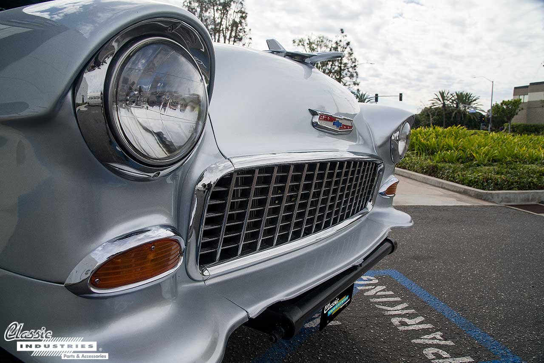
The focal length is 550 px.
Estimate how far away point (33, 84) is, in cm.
82.8
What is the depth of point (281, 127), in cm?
117.5
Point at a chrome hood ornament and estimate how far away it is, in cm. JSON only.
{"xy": [301, 55], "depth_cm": 146.1}
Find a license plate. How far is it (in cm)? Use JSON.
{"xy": [335, 307], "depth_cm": 141.2}
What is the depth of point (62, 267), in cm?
84.7
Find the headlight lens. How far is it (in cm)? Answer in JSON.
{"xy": [157, 101], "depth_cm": 87.6}
